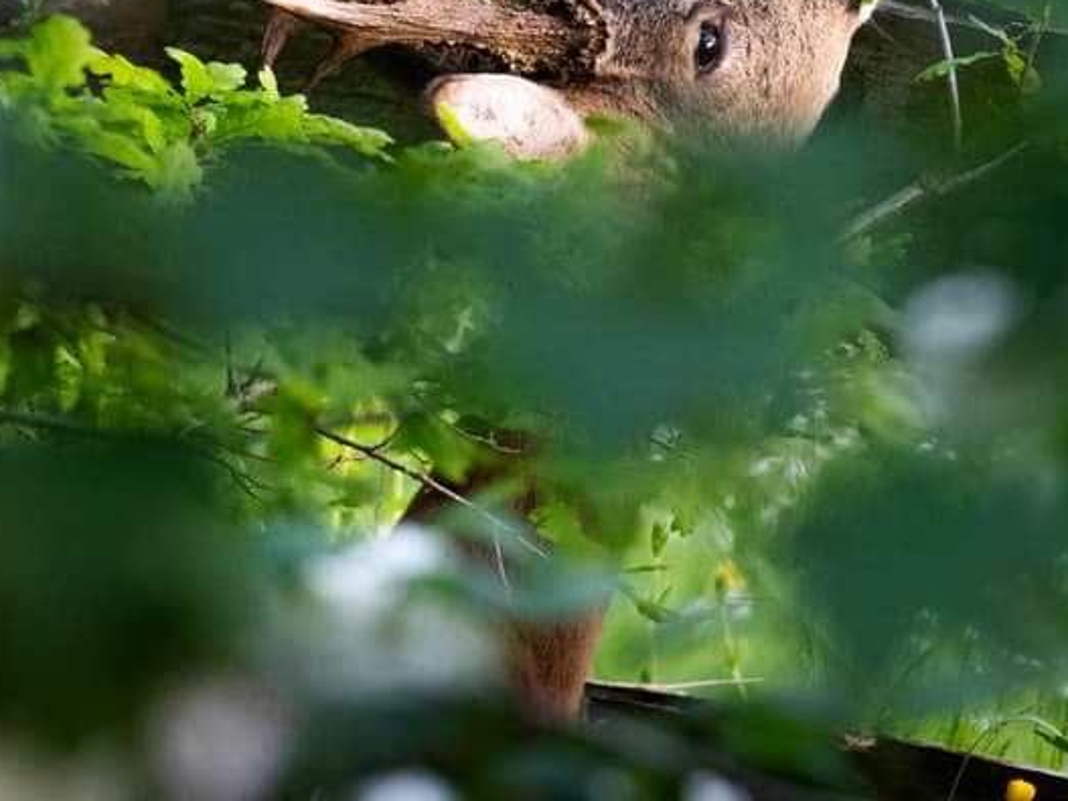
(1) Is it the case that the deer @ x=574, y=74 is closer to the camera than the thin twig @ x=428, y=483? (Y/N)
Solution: N
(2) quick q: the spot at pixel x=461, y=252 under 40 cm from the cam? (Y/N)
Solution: N
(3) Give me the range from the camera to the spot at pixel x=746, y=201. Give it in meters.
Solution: 0.862 m
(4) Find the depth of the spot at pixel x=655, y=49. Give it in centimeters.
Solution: 161.1 cm
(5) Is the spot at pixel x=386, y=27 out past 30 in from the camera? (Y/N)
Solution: Y
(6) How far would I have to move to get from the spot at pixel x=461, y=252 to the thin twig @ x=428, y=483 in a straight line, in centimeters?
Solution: 48.4 cm
